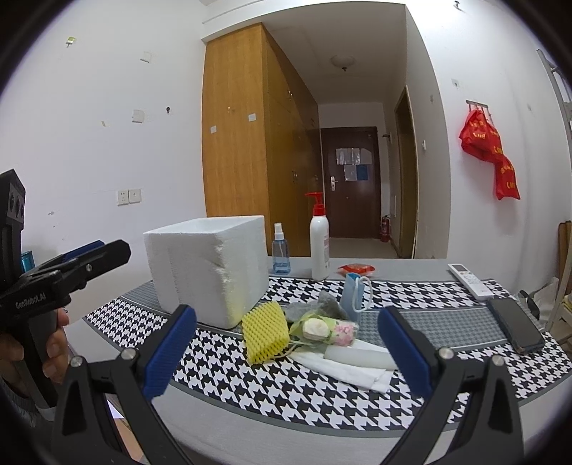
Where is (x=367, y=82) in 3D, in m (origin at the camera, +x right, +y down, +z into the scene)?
(1.199, -2.376, 2.432)

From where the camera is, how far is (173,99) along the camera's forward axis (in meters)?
1.225

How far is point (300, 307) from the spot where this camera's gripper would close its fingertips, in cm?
22.6

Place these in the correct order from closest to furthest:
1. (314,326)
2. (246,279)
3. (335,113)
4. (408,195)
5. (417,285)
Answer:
1. (314,326)
2. (246,279)
3. (417,285)
4. (408,195)
5. (335,113)

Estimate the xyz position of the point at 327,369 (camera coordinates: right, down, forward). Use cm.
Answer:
(4.9, 15.0, 22.7)

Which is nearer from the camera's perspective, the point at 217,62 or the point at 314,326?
the point at 314,326

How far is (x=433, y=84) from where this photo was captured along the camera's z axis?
3.107 ft

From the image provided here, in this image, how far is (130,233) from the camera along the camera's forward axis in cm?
107.1

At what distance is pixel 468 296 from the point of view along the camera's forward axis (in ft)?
1.077

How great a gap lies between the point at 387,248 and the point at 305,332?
3.318 metres

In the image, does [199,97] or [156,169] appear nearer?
[156,169]

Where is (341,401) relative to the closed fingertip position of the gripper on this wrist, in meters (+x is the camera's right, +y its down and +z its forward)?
(0.058, 0.131, 0.054)

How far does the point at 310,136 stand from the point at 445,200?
7.466 feet

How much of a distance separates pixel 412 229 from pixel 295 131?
1907mm

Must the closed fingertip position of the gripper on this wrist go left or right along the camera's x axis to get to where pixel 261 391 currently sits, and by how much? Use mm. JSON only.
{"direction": "left", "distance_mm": 29}

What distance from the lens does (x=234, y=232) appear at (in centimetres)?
33.0

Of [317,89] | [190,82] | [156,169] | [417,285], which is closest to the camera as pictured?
[417,285]

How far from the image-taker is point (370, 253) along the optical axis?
2.999 meters

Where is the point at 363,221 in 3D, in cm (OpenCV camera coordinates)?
(139.7, -39.9, 381.4)

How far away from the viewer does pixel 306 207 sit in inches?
105.68

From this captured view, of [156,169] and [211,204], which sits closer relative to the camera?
[156,169]

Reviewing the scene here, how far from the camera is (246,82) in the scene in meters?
1.376

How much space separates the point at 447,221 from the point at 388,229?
8.109 ft

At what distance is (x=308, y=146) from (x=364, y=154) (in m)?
1.333

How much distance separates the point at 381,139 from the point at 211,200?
10.461 feet

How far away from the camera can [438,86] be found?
0.889 metres

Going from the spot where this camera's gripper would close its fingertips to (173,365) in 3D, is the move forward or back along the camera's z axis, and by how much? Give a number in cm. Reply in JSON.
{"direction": "back", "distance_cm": 5.4}
